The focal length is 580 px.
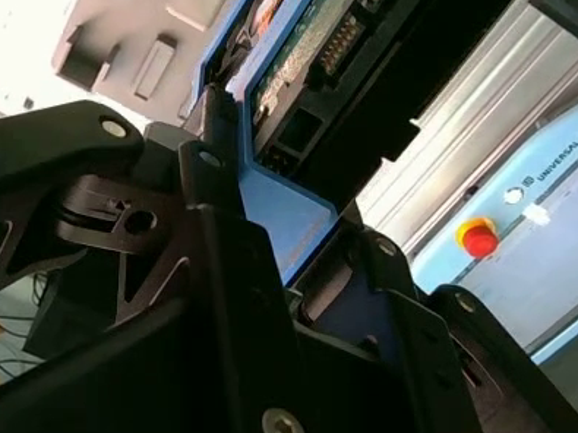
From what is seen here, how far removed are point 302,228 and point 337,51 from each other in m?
0.04

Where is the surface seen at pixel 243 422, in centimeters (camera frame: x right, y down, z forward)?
(-0.5, 2.3, 6.7)

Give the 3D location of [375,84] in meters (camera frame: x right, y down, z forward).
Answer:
(0.019, -0.029, 0.130)

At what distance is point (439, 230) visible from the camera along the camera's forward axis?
0.57 metres

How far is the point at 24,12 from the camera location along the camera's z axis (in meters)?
0.45

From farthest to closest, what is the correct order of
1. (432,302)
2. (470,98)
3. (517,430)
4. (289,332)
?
(470,98)
(432,302)
(517,430)
(289,332)

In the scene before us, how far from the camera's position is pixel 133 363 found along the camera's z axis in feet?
0.24

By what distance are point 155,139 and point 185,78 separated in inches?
15.10

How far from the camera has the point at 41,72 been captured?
0.48 m

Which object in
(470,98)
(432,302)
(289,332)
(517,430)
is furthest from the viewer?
(470,98)

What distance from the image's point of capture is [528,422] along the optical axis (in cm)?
10.9

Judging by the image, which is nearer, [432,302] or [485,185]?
[432,302]

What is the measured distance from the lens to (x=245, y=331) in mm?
79

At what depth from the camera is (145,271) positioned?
0.371 feet

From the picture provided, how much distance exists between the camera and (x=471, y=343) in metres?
0.12

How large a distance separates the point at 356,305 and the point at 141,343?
55 millimetres

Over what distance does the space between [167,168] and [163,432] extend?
61 mm

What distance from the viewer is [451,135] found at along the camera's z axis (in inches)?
21.65

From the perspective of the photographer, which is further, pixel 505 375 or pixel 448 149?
pixel 448 149

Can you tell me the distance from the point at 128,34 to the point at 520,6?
1.051 ft

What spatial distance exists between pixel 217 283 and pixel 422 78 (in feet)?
0.24

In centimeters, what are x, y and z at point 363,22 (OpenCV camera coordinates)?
(1.6, -4.1, 12.5)
